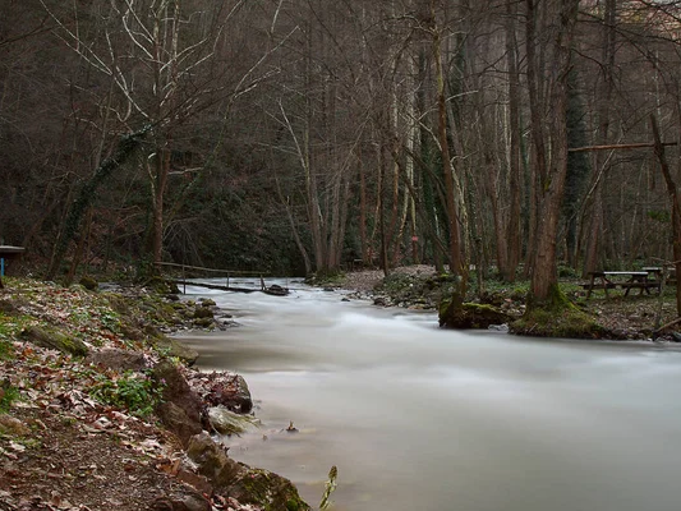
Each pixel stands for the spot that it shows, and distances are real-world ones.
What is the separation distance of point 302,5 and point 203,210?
36.6ft

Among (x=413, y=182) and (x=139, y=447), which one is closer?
(x=139, y=447)

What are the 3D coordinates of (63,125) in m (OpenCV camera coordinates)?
(-8.81, -4.12, 21.97)

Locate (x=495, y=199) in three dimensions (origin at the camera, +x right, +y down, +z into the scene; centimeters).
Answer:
(529, -190, 2342)

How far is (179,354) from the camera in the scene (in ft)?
34.0

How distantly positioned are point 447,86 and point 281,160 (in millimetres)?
14508

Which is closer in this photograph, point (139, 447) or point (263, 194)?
point (139, 447)

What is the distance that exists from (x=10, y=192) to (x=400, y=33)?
14140 millimetres

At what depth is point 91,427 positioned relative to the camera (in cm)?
499

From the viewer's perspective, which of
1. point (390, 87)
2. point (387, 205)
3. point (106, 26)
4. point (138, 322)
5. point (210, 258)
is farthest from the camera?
point (387, 205)

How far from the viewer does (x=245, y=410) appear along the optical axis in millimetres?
8120

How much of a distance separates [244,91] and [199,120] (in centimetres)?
278

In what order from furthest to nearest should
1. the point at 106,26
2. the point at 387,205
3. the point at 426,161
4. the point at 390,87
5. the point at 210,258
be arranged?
the point at 387,205 > the point at 210,258 > the point at 426,161 > the point at 106,26 > the point at 390,87

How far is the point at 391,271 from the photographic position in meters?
32.1

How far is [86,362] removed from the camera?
22.0ft

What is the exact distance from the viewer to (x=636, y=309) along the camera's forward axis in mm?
16281

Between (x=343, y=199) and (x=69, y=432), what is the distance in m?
27.9

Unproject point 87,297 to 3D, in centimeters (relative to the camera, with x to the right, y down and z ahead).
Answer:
(-460, 76, 1257)

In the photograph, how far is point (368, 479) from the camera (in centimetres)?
611

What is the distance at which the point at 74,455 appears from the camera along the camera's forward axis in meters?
4.43

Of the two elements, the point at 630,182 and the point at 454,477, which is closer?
the point at 454,477

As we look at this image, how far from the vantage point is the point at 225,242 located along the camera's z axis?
1393 inches

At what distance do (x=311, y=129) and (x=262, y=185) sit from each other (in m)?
8.63
